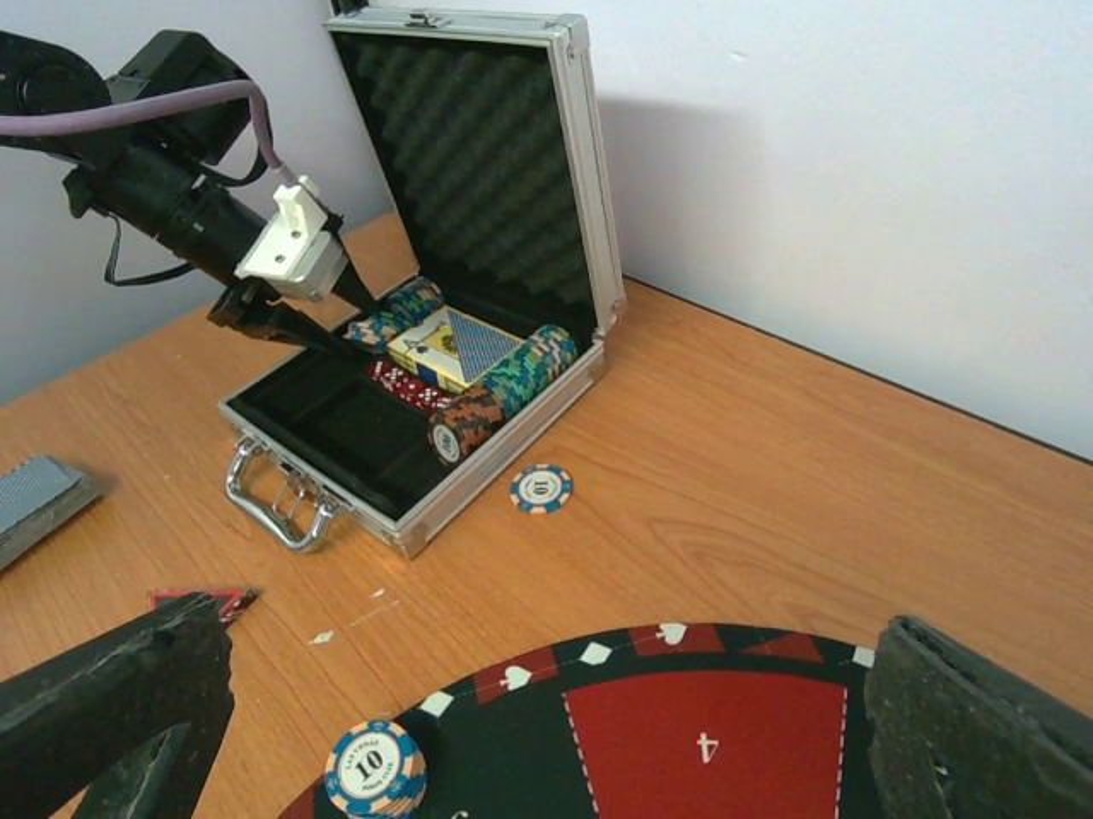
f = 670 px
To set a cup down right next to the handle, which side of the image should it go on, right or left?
Left.

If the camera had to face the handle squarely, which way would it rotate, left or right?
Left.

